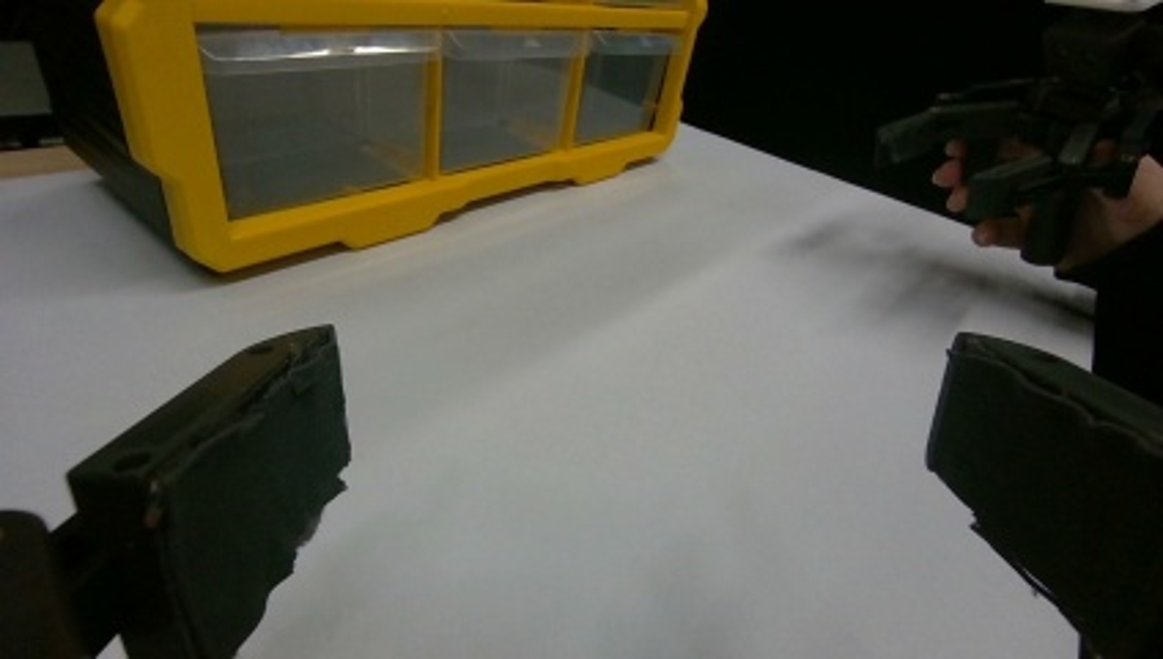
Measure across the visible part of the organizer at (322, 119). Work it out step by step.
Real span ~ 40.8 cm
Edges: (67, 135), (673, 135)
Span in the image = 673 - 67 = 606 px
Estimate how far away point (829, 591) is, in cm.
19.5
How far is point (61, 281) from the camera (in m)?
0.253
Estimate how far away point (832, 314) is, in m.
0.350
